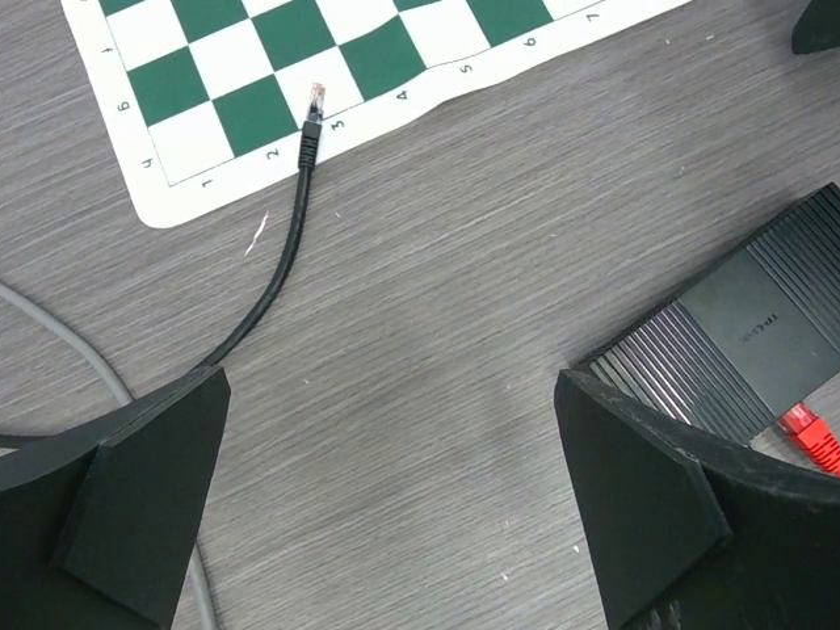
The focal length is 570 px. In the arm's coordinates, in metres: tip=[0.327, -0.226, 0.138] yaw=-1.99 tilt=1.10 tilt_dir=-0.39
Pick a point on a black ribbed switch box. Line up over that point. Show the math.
Black ribbed switch box: pixel (815, 288)
Spot straight below the gripper: (407, 413)
Gap right in the image ≈ 0.177 m
Gap up in the image ≈ 0.050 m
Image right, in the arm's axes = (cos(yaw), sin(yaw)) = (cos(-1.99), sin(-1.99)) = (-0.407, -0.913)
Image up, in the arm's axes = (-sin(yaw), cos(yaw)) = (0.913, -0.407)
Move = gap right × image right + gap up × image up = 0.177 × (-0.407, -0.913) + 0.050 × (0.913, -0.407) = (-0.026, -0.182) m
Goal = tip + move = (0.327, -0.226) + (-0.026, -0.182) = (0.301, -0.408) m
Distance to move = √((-0.026)² + (-0.182)²) = 0.184 m
Lined up already (within 0.02 m)? 0.184 ≥ 0.02, so no
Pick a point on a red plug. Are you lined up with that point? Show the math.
Red plug: pixel (803, 427)
Spot straight below the gripper: (407, 413)
Gap right in the image ≈ 0.171 m
Gap up in the image ≈ -0.008 m
Image right, in the arm's axes = (cos(yaw), sin(yaw)) = (cos(-1.99), sin(-1.99)) = (-0.407, -0.913)
Image up, in the arm's axes = (-sin(yaw), cos(yaw)) = (0.913, -0.407)
Move = gap right × image right + gap up × image up = 0.171 × (-0.407, -0.913) + (-0.008) × (0.913, -0.407) = (-0.077, -0.153) m
Goal = tip + move = (0.327, -0.226) + (-0.077, -0.153) = (0.250, -0.379) m
Distance to move = √((-0.077)² + (-0.153)²) = 0.171 m
Lined up (within 0.02 m)? 0.171 ≥ 0.02, so no
